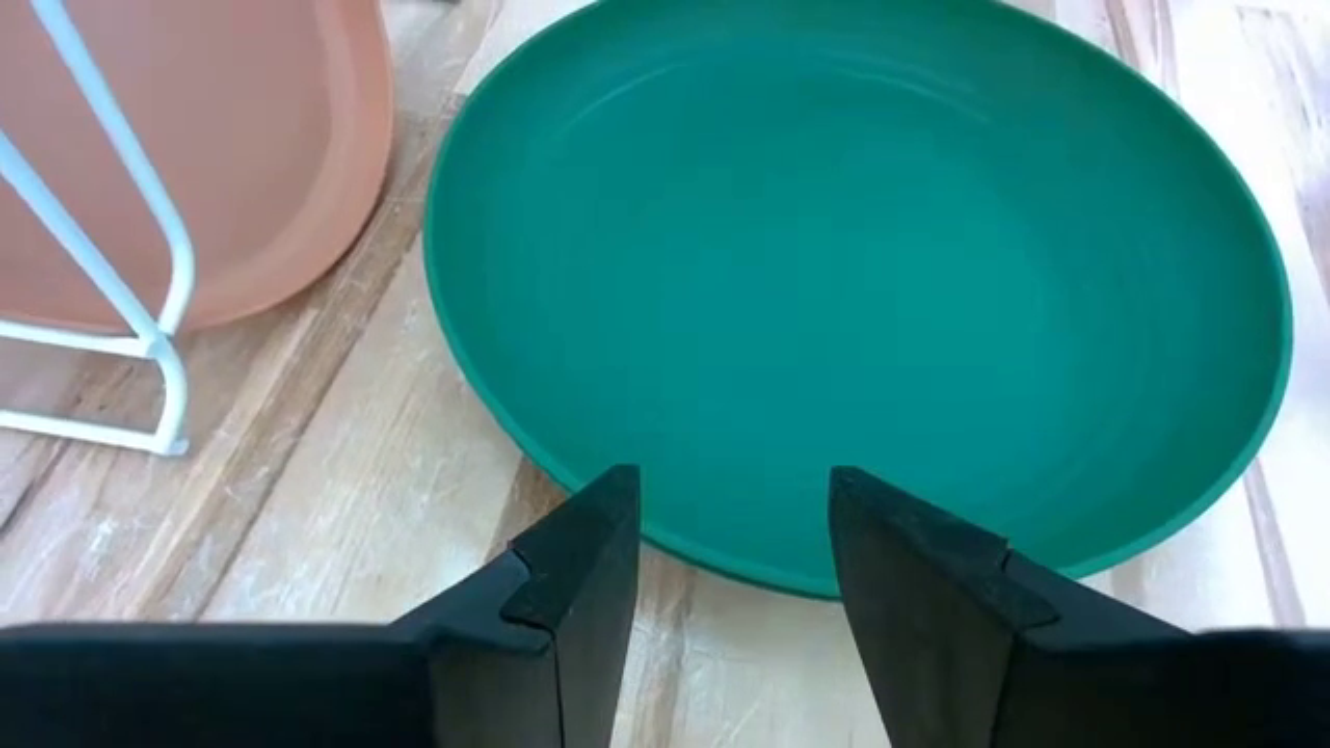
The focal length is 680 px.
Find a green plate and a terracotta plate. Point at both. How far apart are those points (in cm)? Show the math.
Green plate: at (838, 231), depth ≈ 25.1 cm
Terracotta plate: at (252, 79), depth ≈ 23.5 cm
Difference across the image ≈ 21.6 cm
Depth difference = 25.1 - 23.5 = 1.6 cm
Total distance = √(difference across the image² + depth difference²) = √(21.6² + 1.6²) = 21.7 cm
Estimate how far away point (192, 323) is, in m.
0.21
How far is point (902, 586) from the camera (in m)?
0.08
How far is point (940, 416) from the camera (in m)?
0.21
